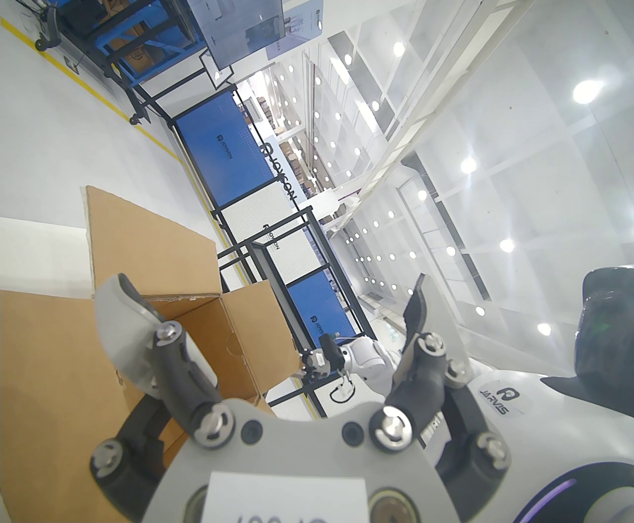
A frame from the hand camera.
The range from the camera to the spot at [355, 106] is 5.61 meters.
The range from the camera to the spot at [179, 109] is 3.20 meters.
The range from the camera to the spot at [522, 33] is 3.08 meters.
